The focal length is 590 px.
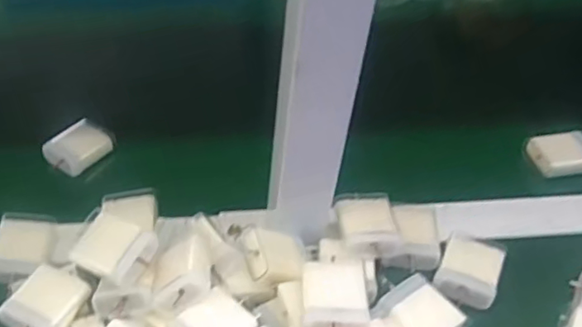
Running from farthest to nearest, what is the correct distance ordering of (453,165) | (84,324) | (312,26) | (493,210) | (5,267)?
(453,165) > (493,210) > (5,267) > (84,324) > (312,26)

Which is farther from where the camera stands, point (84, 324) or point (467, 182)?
point (467, 182)

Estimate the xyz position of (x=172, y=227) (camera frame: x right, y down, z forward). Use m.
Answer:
(-0.090, 0.049, 0.438)

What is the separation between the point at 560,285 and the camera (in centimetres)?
44.8

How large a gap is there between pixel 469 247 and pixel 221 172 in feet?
1.402

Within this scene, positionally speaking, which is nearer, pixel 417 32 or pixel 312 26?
pixel 312 26

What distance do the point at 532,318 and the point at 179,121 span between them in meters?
0.528

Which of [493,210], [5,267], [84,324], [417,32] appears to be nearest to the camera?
[84,324]

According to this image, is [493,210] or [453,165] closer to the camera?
[493,210]

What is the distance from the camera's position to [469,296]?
16.94 inches

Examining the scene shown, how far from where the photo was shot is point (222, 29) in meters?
0.789

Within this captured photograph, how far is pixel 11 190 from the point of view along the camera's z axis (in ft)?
2.837

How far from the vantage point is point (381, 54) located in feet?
4.600

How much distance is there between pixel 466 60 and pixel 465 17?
0.113 metres

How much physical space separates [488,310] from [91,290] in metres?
0.279

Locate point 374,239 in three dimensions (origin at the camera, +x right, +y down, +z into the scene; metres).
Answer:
(0.059, 0.056, 0.433)

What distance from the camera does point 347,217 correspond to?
447 millimetres

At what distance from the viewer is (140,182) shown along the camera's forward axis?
807mm

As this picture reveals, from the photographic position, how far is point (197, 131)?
2.657 feet

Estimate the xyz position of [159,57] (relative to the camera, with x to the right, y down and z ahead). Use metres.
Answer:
(-0.180, -0.142, 0.802)

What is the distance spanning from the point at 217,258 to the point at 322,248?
8.6 cm

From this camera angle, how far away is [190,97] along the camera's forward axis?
808 mm

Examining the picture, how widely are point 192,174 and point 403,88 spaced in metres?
0.779
